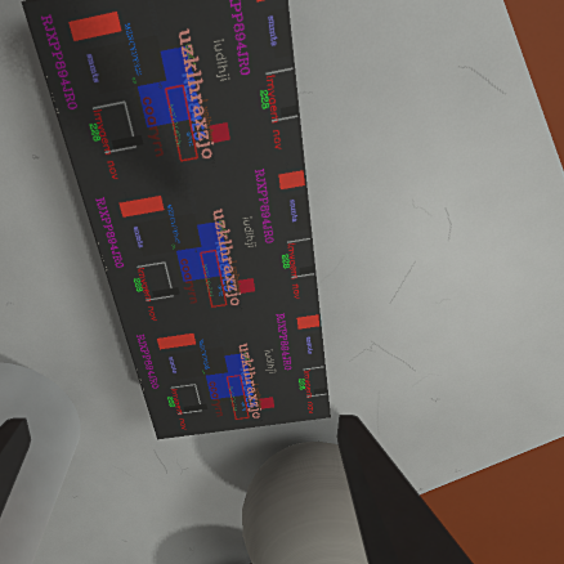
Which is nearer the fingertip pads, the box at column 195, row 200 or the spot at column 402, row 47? The box at column 195, row 200
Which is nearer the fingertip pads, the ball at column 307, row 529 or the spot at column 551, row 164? The ball at column 307, row 529
